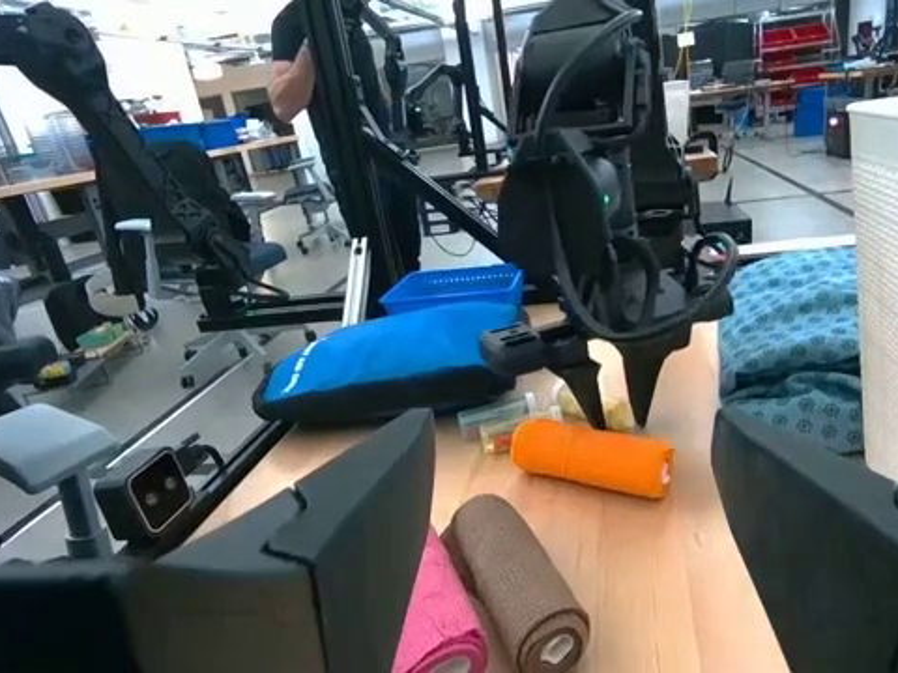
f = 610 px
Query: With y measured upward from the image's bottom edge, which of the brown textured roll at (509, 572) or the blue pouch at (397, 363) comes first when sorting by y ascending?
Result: the brown textured roll
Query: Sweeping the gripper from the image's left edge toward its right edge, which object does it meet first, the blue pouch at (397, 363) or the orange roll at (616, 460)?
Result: the blue pouch
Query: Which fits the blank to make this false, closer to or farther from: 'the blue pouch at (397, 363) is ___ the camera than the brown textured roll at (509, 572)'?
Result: closer to
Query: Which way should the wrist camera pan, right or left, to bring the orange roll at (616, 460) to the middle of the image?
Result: right
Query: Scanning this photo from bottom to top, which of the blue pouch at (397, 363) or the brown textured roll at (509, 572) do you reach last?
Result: the blue pouch
